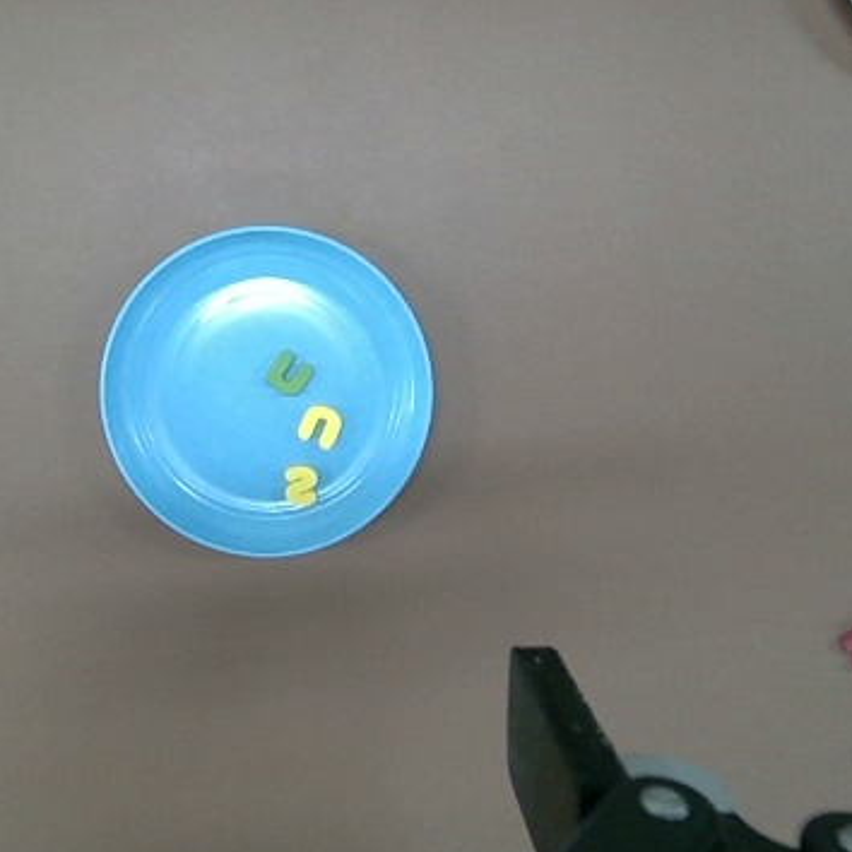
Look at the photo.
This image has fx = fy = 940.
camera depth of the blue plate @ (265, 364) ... 57.4 cm
